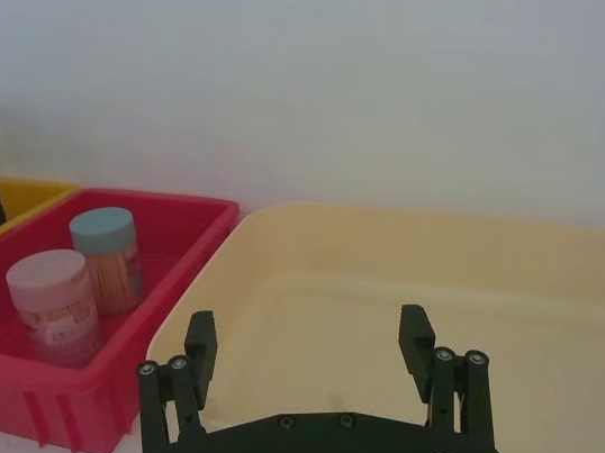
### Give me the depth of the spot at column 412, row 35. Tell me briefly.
333 mm, roughly.

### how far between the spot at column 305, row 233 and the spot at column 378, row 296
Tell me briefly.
Just about 86 mm.

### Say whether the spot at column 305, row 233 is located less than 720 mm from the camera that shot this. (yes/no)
Yes.

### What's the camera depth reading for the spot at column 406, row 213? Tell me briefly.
Close to 381 mm.

